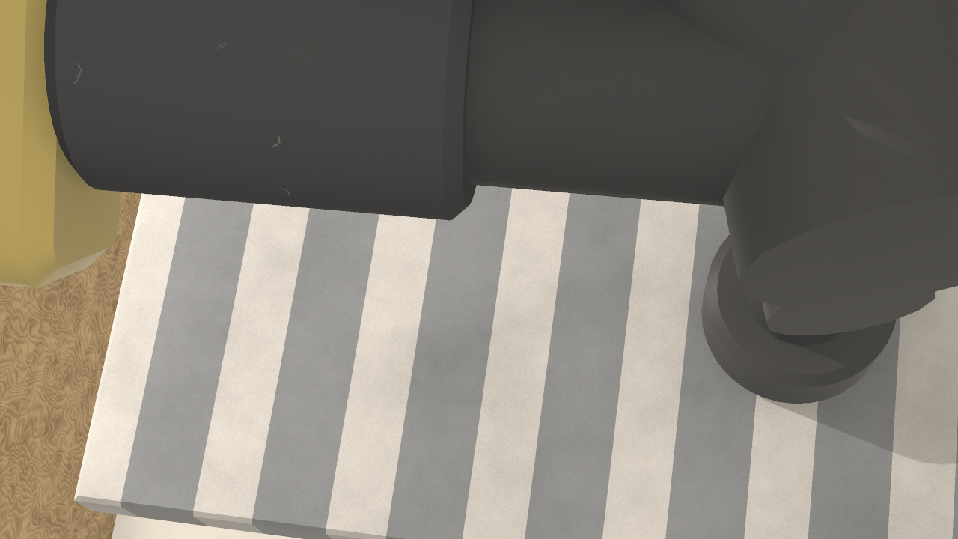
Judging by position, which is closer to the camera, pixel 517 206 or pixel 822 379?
pixel 822 379

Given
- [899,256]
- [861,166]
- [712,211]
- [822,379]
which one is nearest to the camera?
[861,166]

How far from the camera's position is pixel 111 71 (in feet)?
0.848

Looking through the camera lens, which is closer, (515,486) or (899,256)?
(899,256)

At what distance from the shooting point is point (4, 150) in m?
0.268

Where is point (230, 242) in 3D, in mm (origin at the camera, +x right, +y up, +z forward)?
(-107, 12, 659)

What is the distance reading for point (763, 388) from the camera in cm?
60.6

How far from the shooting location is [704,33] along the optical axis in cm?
25.7

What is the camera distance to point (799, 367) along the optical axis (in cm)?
58.9

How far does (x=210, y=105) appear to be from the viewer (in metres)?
0.259

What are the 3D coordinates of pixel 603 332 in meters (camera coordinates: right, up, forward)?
(0.052, -0.026, 0.635)

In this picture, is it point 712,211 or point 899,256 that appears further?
point 712,211

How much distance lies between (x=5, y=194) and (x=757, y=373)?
38.0 cm

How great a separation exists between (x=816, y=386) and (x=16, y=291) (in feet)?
2.755

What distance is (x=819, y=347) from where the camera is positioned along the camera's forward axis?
0.590m

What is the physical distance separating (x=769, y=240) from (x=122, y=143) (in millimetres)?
112

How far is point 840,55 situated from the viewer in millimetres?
249

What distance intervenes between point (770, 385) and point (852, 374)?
3.2cm

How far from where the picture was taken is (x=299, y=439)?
62.9 centimetres

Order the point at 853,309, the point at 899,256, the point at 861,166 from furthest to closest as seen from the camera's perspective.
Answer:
the point at 853,309 → the point at 899,256 → the point at 861,166

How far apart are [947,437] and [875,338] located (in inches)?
2.25

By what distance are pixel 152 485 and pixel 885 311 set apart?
0.992 ft

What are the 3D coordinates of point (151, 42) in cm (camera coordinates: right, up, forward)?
(-5.5, 3.8, 25.7)
